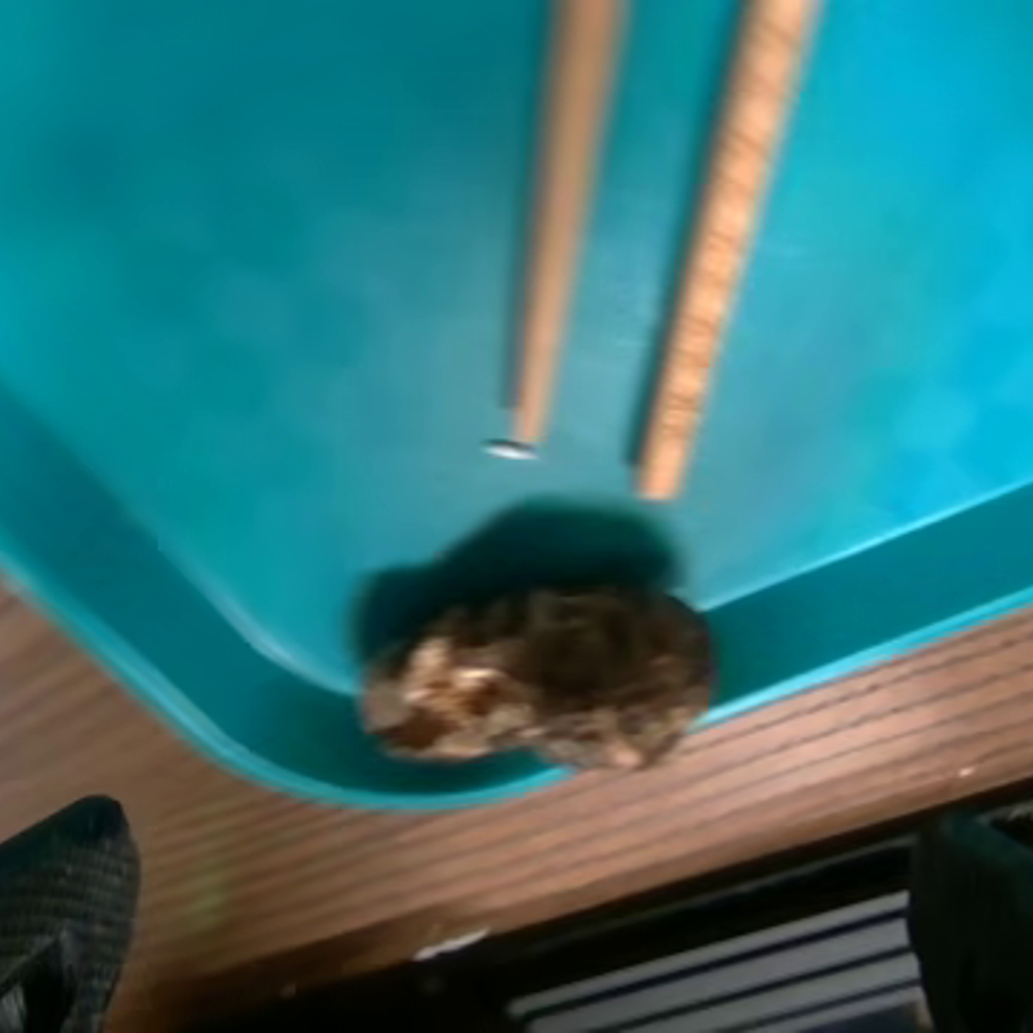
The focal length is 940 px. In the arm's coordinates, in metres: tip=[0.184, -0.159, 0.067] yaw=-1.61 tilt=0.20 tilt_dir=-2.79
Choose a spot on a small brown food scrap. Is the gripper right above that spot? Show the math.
Small brown food scrap: at (560, 672)
Going straight down, the gripper lands at: (491, 459)
Offset right in the picture ~ 0.009 m
Offset up in the picture ~ -0.026 m
Picture right, in the arm's axes = (cos(yaw), sin(yaw)) = (cos(-1.61), sin(-1.61)) = (-0.039, -0.999)
Picture up, in the arm's axes = (-sin(yaw), cos(yaw)) = (0.999, -0.039)
Move = offset right * picture right + offset up * picture up = 0.009 * (-0.039, -0.999) + (-0.026) * (0.999, -0.039) = (-0.026, -0.008) m
Goal = tip + move = (0.184, -0.159) + (-0.026, -0.008) = (0.158, -0.167) m
Distance to move = sqrt((-0.026)**2 + (-0.008)**2) = 0.027 m
Lined up (within 0.02 m)? 0.027 >= 0.02, so no
